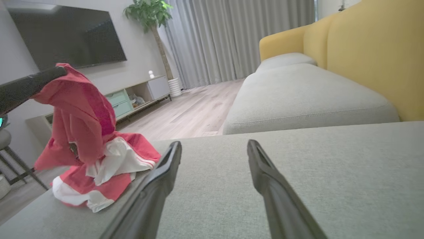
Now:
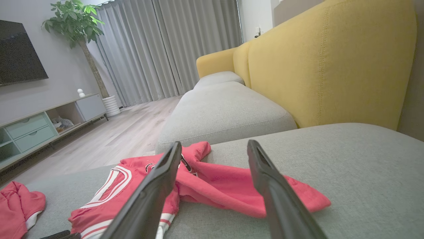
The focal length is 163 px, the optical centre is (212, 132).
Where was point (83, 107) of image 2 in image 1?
[153, 87]
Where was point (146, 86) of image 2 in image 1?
[205, 69]
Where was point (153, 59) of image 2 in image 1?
[215, 42]
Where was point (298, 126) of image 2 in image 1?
[400, 118]
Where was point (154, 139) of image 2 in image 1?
[213, 121]
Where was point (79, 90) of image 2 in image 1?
[149, 72]
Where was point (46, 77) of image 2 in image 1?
[125, 59]
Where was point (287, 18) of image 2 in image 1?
out of view
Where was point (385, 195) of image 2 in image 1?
out of view
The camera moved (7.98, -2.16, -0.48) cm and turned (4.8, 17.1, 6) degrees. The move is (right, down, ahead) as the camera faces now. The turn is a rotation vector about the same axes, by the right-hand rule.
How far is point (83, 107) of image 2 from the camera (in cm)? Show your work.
Same point in image 1: (153, 87)
Lens distortion: small
With the camera's turn undone = (153, 87) rotated by (-4.8, -17.1, -6) degrees = (86, 105)
Parallax in x = 86 − 83 = 3 px, too small to triangulate
Estimated depth ≈ 235.4 cm
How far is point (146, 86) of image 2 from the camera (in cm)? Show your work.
Same point in image 1: (205, 69)
Lens distortion: small
With the camera's turn undone = (205, 69) rotated by (-4.8, -17.1, -6) degrees = (149, 84)
Parallax in x = 149 − 146 = 3 px, too small to triangulate
Estimated depth ≈ 363.0 cm
